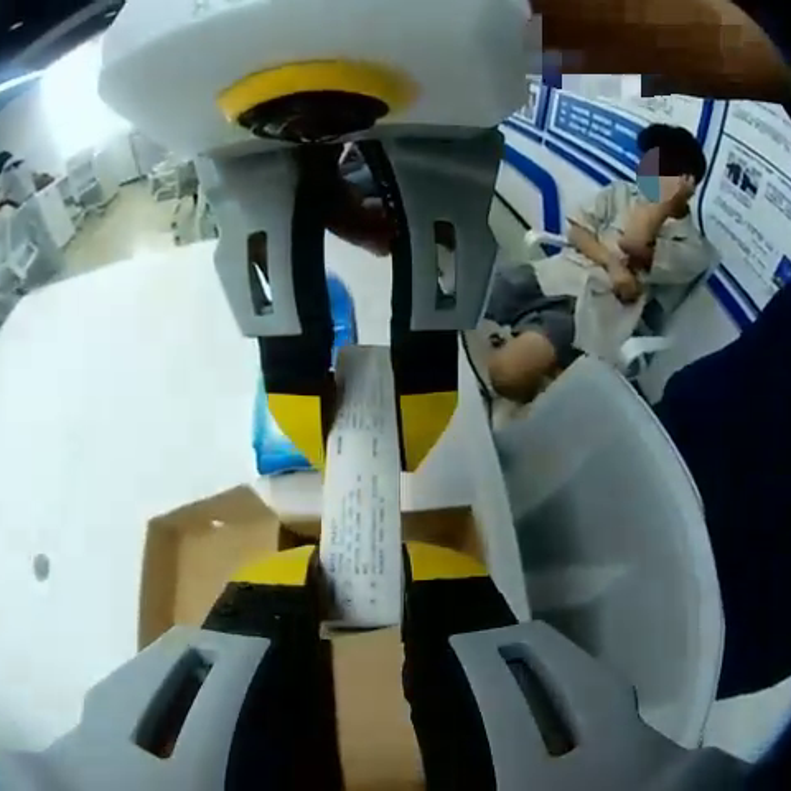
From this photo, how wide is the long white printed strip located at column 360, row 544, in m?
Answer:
It measures about 0.028 meters.
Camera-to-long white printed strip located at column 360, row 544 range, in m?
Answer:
Its depth is about 0.112 meters.
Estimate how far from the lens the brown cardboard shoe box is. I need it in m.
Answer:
Looks like 0.290 meters.
